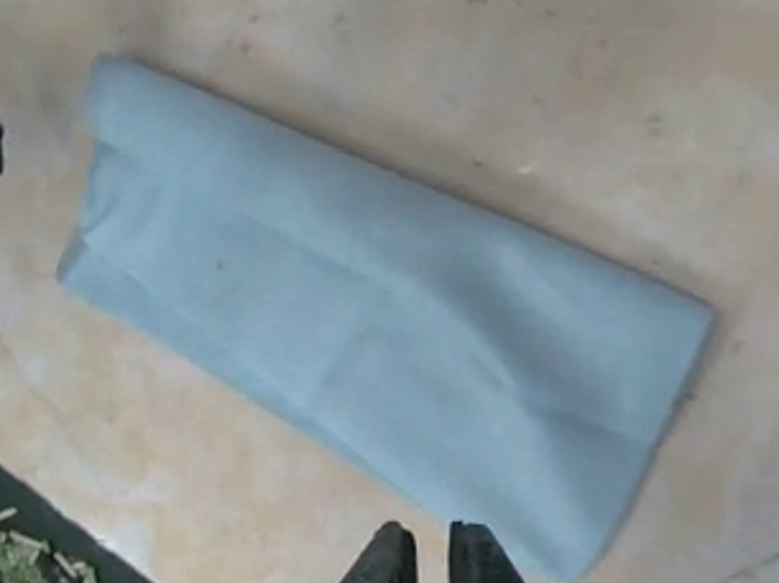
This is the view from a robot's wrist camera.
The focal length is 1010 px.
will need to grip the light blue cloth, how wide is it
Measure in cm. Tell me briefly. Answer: To fit around the light blue cloth, the fingers should spread 5.8 cm.
